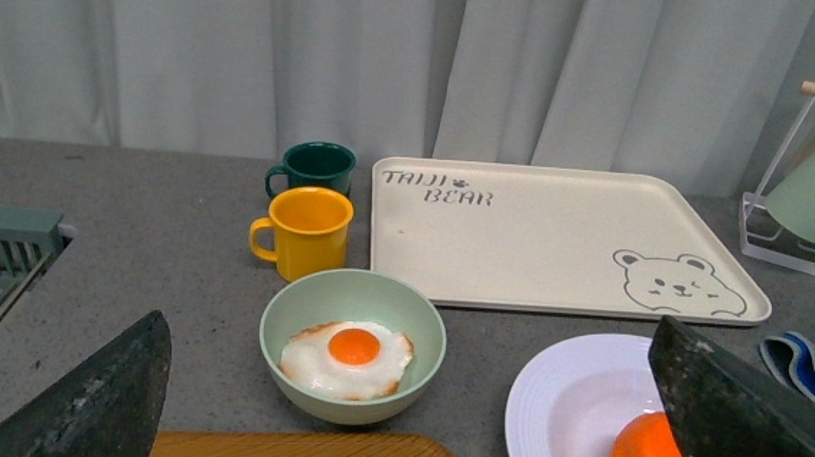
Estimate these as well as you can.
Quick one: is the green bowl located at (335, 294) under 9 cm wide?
Nope

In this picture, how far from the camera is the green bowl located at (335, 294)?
Roughly 46.7 cm.

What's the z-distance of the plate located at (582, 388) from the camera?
42.3 cm or so.

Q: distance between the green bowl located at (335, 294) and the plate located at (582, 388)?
That's roughly 19.9 cm.

